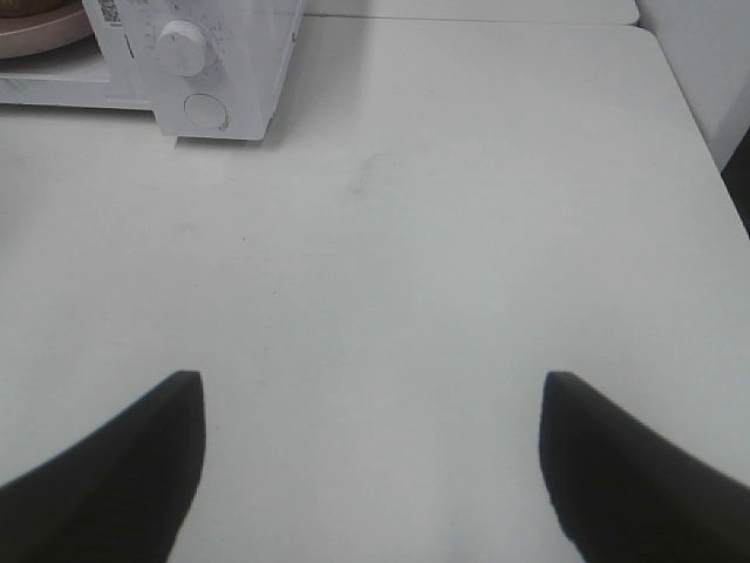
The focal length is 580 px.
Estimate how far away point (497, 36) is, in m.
0.657
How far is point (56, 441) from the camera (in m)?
0.358
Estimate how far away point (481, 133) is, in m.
0.549
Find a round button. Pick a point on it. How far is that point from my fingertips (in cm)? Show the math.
Where the fingertips would meet: pixel (375, 411), depth ≈ 12.0 cm
Round button: pixel (181, 43), depth ≈ 42.9 cm
Ahead = object depth - fingertip depth = 42.9 - 12.0 = 30.9 cm
Right of the fingertips ≈ -14.1 cm
Down from the fingertips ≈ -18.8 cm
Straight-line distance = √(ahead² + right² + down²) = √(30.9² + (-14.1)² + (-18.8)²) = 38.8 cm
